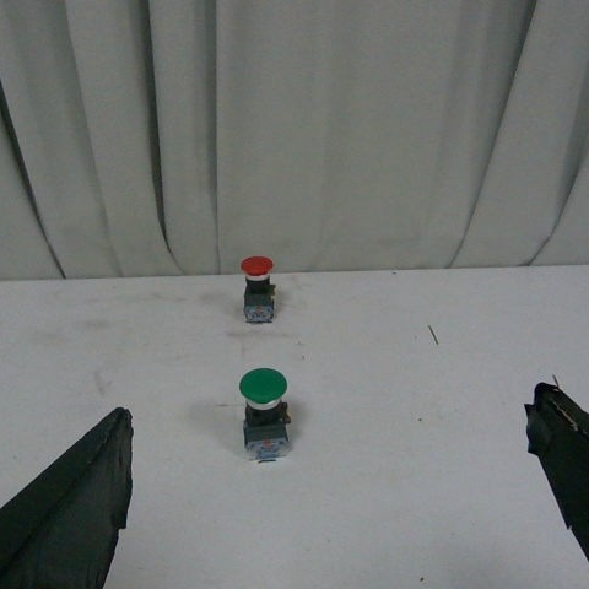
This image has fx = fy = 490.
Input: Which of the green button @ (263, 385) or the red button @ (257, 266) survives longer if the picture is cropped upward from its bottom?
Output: the red button
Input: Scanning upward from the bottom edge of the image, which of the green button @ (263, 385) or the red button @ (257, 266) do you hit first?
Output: the green button
